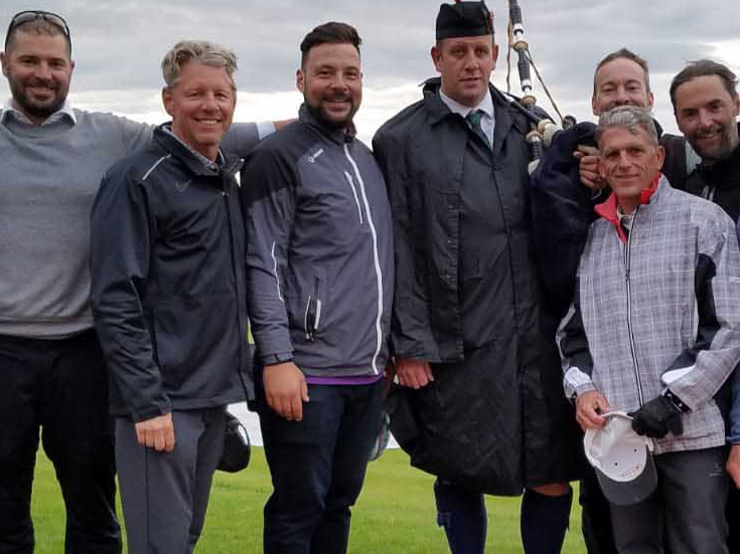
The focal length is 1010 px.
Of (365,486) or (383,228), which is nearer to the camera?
(383,228)

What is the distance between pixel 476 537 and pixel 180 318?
1.87 m

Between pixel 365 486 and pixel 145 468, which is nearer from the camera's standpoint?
pixel 145 468

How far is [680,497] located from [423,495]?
809 centimetres

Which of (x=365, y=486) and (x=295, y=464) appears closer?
(x=295, y=464)

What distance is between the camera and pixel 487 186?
4.45m

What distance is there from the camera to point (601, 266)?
4.23 meters

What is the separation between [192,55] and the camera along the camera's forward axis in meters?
4.11

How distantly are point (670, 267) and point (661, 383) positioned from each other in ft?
1.55

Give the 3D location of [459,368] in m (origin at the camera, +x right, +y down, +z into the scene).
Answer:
(0.40, 0.41, 4.44)

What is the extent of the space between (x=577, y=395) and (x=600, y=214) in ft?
2.52

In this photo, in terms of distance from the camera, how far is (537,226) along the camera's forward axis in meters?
4.40

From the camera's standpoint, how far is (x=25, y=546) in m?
4.52

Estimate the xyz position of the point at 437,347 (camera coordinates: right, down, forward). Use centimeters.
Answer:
(30, 31, 441)

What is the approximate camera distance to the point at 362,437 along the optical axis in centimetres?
446

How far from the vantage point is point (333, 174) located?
4322 millimetres

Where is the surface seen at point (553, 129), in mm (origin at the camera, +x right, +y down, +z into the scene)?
(827, -662, 4535)

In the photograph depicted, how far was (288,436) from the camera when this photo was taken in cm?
425

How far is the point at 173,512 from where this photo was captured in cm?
403

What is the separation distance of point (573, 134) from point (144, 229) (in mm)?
1846

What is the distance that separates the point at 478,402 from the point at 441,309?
0.44 metres
